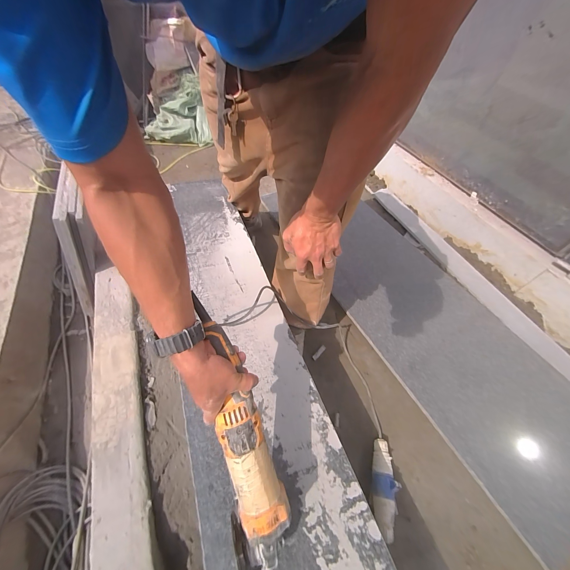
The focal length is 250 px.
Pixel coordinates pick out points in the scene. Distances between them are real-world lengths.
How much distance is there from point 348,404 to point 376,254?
0.640 meters

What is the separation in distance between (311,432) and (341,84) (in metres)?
0.619

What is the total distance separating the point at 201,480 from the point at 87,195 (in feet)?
1.608

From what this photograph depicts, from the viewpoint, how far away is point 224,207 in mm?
965

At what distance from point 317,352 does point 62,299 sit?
3.690 feet

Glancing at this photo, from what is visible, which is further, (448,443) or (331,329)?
(331,329)

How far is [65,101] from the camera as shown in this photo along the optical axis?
190 mm

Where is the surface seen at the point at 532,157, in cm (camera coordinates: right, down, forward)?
(91.7, -47.2, 93.7)

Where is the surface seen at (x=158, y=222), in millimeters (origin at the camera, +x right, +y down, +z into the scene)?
(-148, -73, 296)

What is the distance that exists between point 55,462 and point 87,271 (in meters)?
0.618

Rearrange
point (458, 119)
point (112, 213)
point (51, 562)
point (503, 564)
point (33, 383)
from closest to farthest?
1. point (112, 213)
2. point (503, 564)
3. point (51, 562)
4. point (33, 383)
5. point (458, 119)

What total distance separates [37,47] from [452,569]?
987 mm

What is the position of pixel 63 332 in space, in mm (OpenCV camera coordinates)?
(-902, 193, 1029)

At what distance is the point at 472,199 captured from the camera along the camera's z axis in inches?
43.65

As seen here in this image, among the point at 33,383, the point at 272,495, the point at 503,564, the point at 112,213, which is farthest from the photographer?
the point at 33,383

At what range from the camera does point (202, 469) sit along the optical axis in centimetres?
46.8

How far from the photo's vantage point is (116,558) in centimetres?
51.4

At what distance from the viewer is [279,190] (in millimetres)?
513

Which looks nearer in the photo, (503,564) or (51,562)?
(503,564)

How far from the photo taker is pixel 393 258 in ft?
3.556

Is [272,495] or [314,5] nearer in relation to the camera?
[314,5]

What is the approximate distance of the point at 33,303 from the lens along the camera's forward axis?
1002 mm

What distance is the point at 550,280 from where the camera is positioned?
0.888 meters
